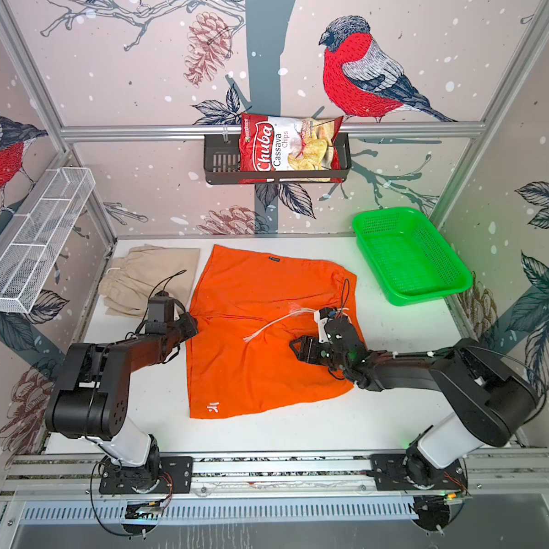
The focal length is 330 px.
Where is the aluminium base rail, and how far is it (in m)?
(317, 486), 0.733 m
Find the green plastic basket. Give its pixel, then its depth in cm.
(397, 246), 120.1 cm
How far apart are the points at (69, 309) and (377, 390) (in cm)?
89.1
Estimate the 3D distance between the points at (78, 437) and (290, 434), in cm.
51.4
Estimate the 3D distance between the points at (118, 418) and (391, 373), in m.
0.475
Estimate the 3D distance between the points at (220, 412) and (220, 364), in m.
0.126
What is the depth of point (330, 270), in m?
1.098
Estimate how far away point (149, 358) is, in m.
0.649
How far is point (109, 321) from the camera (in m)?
1.017
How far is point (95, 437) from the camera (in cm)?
46.5
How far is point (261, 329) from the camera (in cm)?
94.7
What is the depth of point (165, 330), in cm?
76.0
